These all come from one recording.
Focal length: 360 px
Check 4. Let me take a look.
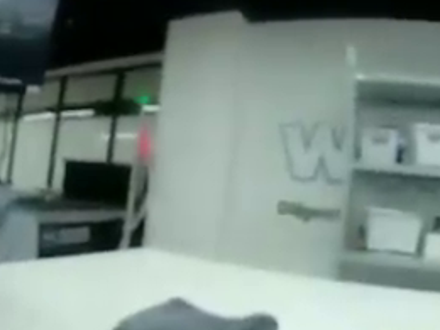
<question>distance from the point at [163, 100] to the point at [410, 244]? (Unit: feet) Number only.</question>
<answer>7.7</answer>
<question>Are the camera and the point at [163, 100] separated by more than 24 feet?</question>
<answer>No.</answer>
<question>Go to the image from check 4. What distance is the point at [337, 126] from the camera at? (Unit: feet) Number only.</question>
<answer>9.2</answer>
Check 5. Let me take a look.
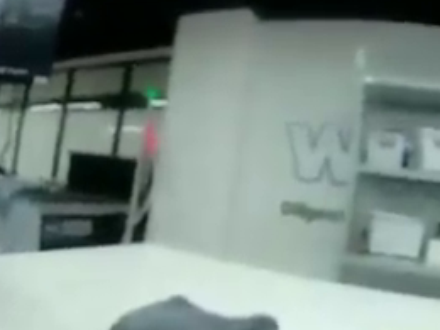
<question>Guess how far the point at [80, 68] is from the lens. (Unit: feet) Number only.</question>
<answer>14.9</answer>
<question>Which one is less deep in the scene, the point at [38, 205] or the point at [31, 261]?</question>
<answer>point at [31, 261]</answer>
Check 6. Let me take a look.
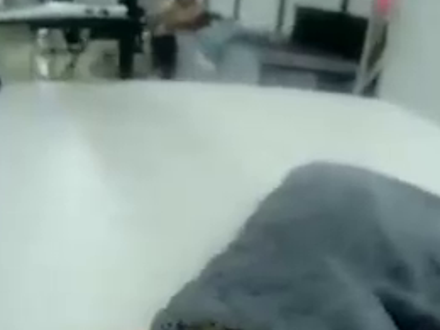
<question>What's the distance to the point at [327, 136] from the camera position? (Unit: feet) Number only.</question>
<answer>1.7</answer>
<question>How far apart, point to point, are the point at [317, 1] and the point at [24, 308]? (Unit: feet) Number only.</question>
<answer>14.1</answer>
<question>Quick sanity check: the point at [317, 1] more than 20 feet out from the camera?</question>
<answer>No.</answer>
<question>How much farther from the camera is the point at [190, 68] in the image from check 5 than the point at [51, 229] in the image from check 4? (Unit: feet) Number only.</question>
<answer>2.7</answer>
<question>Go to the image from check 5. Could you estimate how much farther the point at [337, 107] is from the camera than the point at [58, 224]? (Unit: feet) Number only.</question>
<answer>1.5</answer>
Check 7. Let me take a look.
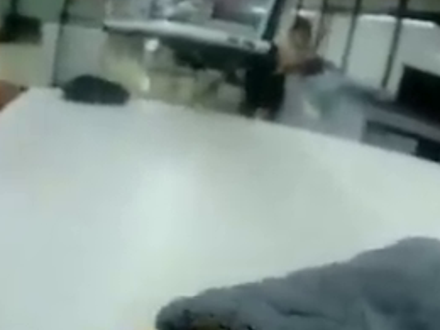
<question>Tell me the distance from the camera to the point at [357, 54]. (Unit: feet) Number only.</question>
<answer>14.9</answer>
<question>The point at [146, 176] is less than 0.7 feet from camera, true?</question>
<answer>No.</answer>
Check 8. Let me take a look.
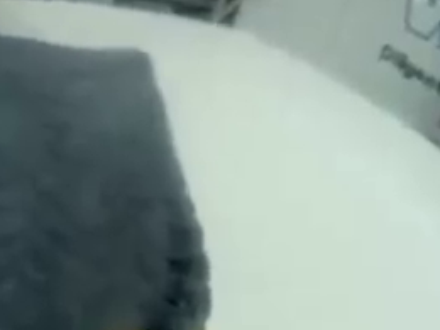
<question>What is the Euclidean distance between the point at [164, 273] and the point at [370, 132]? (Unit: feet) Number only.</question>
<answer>1.7</answer>
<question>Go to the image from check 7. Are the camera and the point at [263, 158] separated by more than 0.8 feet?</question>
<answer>Yes.</answer>
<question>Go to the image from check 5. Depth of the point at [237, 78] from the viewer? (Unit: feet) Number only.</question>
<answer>9.8</answer>
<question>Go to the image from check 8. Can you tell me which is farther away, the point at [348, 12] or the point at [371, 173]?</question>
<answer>point at [348, 12]</answer>
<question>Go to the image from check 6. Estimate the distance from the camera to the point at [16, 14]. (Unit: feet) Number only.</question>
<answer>1.5</answer>
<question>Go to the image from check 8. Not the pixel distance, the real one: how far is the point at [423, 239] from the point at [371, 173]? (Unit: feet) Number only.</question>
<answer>0.4</answer>
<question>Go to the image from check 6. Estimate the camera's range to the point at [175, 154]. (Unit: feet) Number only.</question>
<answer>1.1</answer>
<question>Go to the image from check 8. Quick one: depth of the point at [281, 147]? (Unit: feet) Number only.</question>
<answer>1.1</answer>
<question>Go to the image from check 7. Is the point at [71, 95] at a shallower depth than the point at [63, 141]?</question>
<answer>No.</answer>
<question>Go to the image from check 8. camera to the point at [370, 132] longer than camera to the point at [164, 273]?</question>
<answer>Yes.</answer>
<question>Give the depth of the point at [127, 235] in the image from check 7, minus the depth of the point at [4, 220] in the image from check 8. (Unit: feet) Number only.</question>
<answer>0.3</answer>
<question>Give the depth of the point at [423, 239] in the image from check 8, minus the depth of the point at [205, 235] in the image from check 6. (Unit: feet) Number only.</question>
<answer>0.2</answer>
